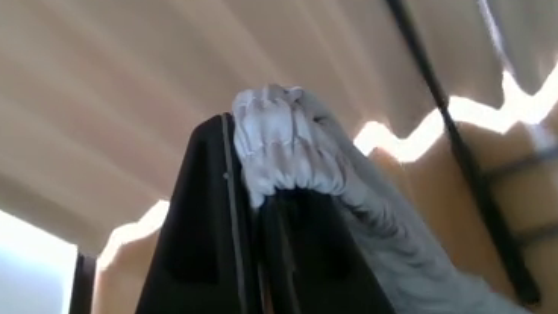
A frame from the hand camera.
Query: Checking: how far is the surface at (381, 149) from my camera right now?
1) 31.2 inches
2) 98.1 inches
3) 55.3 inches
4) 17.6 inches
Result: 3
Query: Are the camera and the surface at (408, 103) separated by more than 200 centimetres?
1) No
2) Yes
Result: 1
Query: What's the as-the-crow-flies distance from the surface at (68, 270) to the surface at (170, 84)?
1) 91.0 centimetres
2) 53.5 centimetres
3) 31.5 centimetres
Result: 1
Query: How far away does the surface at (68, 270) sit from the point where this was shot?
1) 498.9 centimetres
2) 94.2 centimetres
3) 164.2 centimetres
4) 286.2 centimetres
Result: 3
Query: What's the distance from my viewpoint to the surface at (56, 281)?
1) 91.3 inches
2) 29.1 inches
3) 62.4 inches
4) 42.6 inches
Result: 3
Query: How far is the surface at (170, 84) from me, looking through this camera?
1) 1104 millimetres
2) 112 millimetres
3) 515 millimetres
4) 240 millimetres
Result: 1
